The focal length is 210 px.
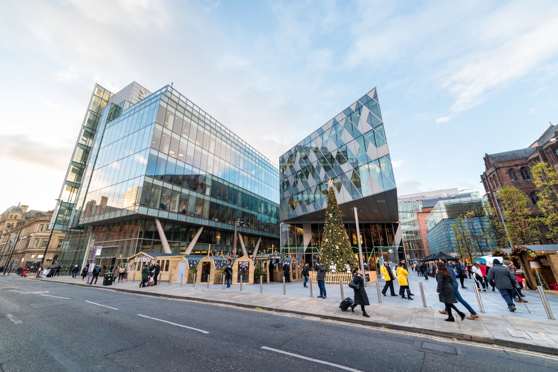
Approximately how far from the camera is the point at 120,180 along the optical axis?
3108cm

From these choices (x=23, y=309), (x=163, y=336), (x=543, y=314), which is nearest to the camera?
(x=163, y=336)

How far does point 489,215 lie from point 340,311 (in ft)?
130

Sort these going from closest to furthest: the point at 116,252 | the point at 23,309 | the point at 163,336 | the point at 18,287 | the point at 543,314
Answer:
the point at 163,336 < the point at 543,314 < the point at 23,309 < the point at 18,287 < the point at 116,252

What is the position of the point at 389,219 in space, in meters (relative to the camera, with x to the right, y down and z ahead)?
(17.39, 5.27, 33.72)

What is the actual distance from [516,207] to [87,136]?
248 ft

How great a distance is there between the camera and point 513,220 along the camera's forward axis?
2700 centimetres

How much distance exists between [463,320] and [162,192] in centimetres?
3233

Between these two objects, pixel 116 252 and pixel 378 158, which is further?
pixel 116 252

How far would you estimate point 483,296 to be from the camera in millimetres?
12023

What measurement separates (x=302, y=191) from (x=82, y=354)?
1191 inches

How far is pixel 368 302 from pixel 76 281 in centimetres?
3181

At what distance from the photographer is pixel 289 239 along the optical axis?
125ft

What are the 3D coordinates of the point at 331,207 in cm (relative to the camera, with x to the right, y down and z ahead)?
(547, 227, 2241)

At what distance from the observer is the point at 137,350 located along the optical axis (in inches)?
199

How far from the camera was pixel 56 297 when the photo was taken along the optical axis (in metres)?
13.2

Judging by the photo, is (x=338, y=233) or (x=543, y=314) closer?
(x=543, y=314)

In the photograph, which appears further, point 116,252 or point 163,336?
point 116,252

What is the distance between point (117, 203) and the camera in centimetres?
2984

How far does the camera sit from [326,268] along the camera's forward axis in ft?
67.8

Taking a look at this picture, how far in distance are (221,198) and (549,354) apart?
3885 cm

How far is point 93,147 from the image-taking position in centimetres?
4344

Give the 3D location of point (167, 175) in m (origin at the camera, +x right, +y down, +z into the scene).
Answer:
(-16.19, -1.55, 30.91)
